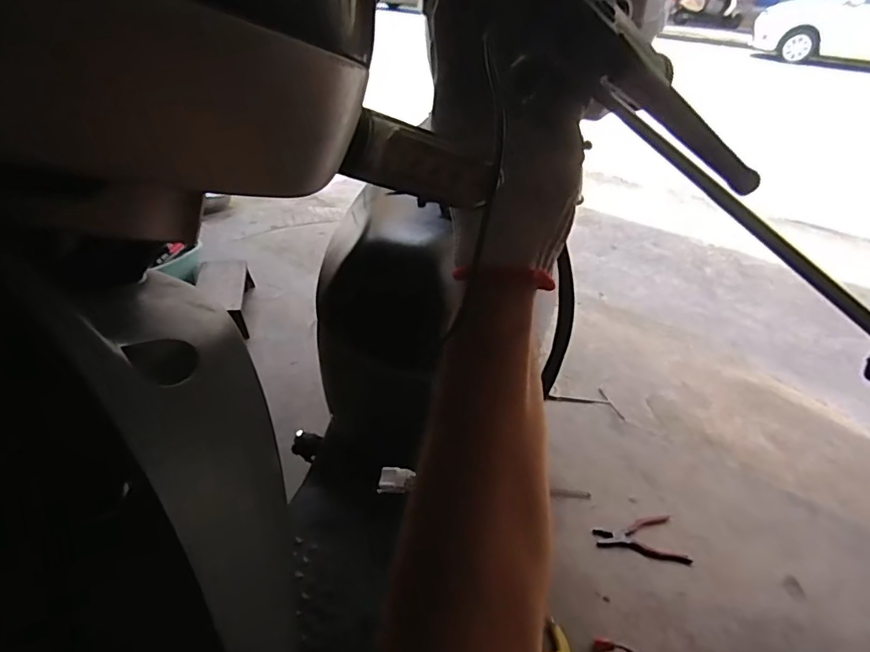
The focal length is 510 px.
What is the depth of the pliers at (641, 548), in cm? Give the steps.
Opposite edges: (595, 544), (693, 561)
Real size parallel to the image plane ≈ 21.9 cm
Size in pixels = √((693 − 595)² + (561 − 544)²) = 99 px
Depth = focal length × real size / size in pixels = 510 × 21.9 / 99 = 112.8 cm
